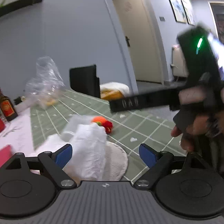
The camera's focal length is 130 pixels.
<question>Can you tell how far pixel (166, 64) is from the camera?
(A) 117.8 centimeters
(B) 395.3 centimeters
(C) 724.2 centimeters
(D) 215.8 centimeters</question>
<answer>D</answer>
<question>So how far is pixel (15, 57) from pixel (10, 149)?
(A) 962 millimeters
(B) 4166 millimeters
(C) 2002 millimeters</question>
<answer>A</answer>
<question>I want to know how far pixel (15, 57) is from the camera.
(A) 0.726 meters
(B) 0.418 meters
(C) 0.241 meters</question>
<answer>A</answer>
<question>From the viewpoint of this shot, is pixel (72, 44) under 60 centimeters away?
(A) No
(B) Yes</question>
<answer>A</answer>
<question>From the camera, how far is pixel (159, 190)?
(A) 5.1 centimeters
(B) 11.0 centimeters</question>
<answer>A</answer>
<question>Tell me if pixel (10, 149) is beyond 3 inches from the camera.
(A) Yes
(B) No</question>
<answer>A</answer>
